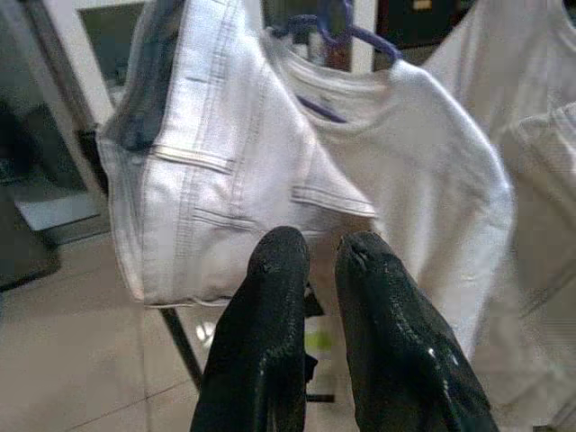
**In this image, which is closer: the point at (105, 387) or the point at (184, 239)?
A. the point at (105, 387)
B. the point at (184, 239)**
B.

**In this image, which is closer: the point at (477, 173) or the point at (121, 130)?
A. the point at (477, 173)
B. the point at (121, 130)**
A.

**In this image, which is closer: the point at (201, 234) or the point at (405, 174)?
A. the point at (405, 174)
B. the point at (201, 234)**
B.

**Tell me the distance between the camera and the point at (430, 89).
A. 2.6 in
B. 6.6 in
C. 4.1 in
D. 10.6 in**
D.

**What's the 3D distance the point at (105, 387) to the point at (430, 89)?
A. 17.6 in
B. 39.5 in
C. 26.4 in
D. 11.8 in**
B.

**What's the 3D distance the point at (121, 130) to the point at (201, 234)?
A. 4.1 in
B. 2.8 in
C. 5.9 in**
C.

